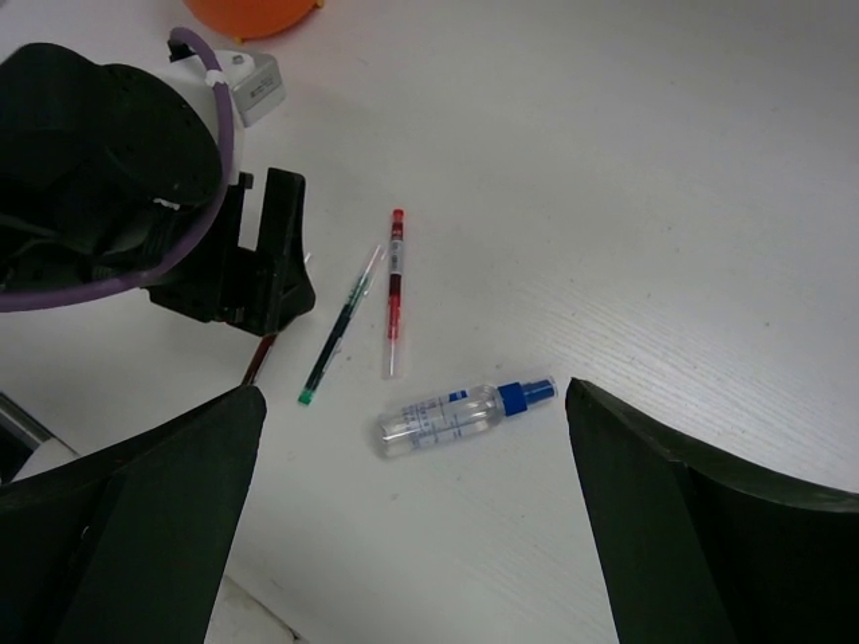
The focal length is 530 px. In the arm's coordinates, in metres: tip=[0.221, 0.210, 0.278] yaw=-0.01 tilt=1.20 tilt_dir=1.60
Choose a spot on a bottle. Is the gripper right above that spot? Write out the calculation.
Bottle: pixel (451, 416)
Spot straight below the gripper: (463, 462)
Offset right in the picture ≈ -0.005 m
Offset up in the picture ≈ 0.029 m
Picture right, in the arm's axes = (cos(yaw), sin(yaw)) = (cos(-0.01), sin(-0.01)) = (1.000, -0.010)
Picture up, in the arm's axes = (-sin(yaw), cos(yaw)) = (0.010, 1.000)
Move = offset right × picture right + offset up × picture up = -0.005 × (1.000, -0.010) + 0.029 × (0.010, 1.000) = (-0.005, 0.029) m
Target = tip + move = (0.221, 0.210) + (-0.005, 0.029) = (0.216, 0.239) m
Length of the move = √((-0.005)² + 0.029²) = 0.029 m
Lined up (within 0.02 m)? 0.029 ≥ 0.02, so no
